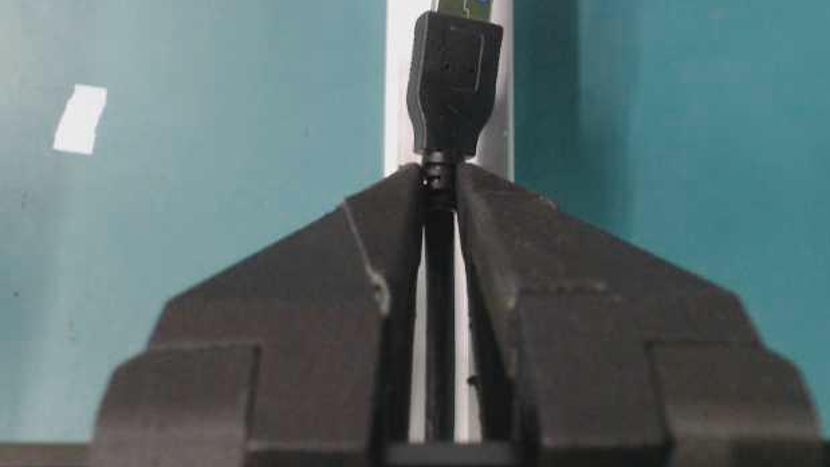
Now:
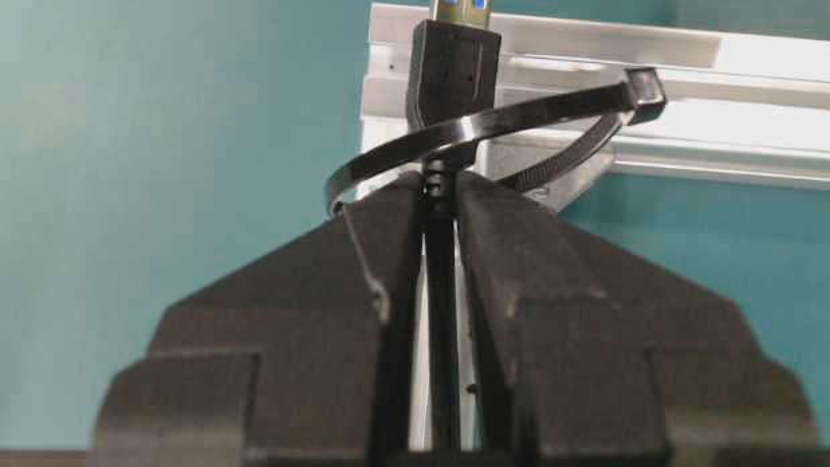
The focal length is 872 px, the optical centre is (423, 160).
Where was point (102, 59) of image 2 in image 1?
out of view
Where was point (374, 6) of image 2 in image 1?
out of view
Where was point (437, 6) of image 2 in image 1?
moved
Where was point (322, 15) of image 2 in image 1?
out of view
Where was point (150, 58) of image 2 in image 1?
out of view
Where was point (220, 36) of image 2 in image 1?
out of view
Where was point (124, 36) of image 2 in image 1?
out of view
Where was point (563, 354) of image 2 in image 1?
on the gripper
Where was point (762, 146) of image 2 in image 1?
out of view
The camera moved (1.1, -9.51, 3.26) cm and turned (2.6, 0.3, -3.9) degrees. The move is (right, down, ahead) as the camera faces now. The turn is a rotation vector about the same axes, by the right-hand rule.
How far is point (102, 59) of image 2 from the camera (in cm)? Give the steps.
Match in image 1: out of view, so can't triangulate
Depth ~ 22.5 cm
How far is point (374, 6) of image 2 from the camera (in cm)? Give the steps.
Match in image 1: out of view, so can't triangulate
Depth ~ 20.1 cm
